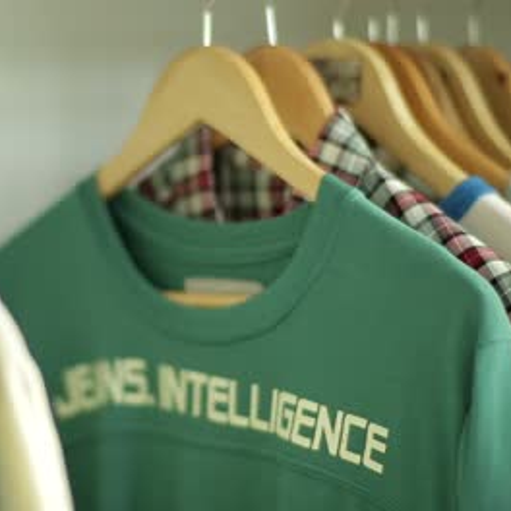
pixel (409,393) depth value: 104.0 centimetres
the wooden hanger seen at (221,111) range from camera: 114.3 centimetres
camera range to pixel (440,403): 102.2 centimetres
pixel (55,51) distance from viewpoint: 137.5 centimetres
